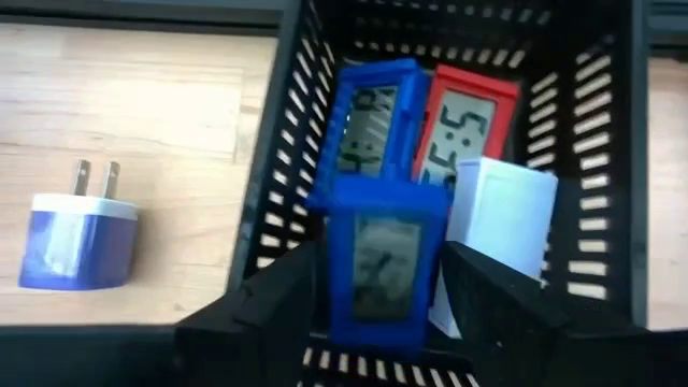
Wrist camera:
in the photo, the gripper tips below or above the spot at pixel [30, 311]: above
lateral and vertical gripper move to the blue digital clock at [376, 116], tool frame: 0.2 cm to the right and 3.6 cm up
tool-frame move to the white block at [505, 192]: 4.9 cm to the right, 1.2 cm up and 2.5 cm forward
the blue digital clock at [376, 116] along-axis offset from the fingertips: 4.9 cm
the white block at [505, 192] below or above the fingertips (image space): above
